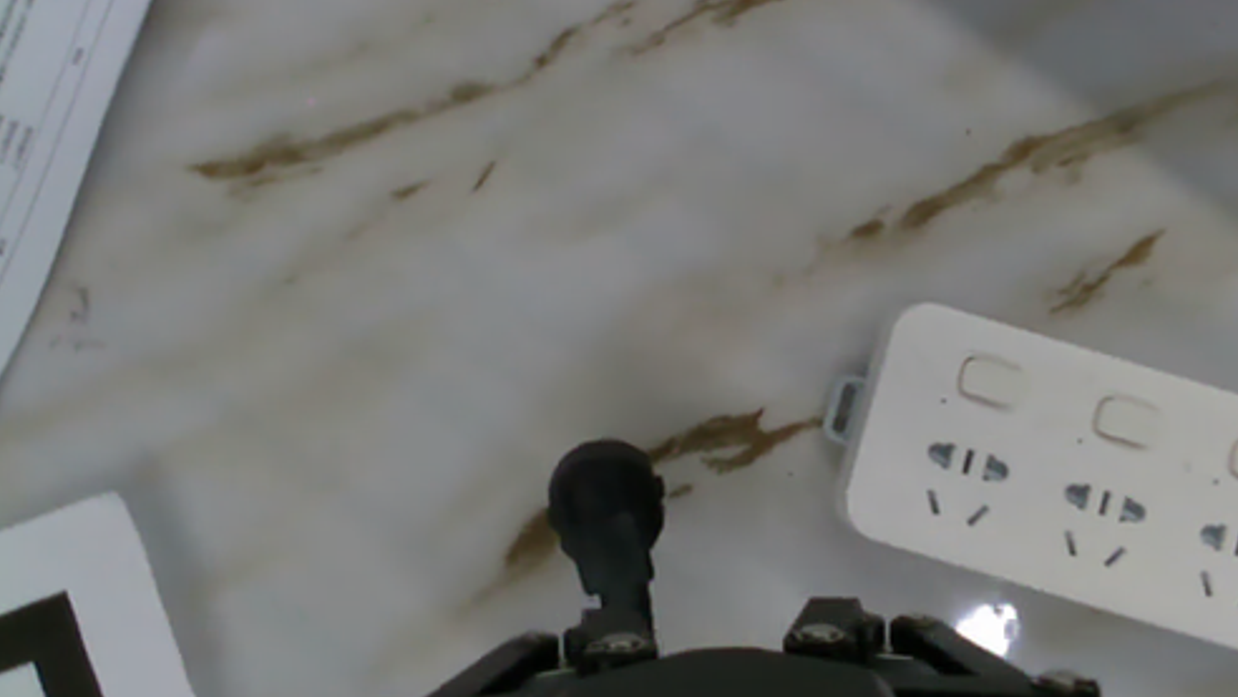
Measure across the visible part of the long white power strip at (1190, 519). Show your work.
Actual size ≈ 7.2 cm
Edge pixels: (1159, 625), (1228, 394)
Size in the image = √((1228 − 1159)² + (625 − 394)²) = 241 px
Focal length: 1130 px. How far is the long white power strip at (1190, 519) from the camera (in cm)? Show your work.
Depth = focal length × actual size ÷ size in the image = 1130 × 7.2 ÷ 241 = 33.8 cm
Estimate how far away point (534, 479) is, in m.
0.359
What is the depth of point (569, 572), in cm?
35.7
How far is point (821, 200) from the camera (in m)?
0.369
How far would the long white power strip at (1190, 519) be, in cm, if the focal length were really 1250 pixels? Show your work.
Depth = focal length × actual size ÷ size in the image = 1250 × 7.2 ÷ 241 = 37.3 cm
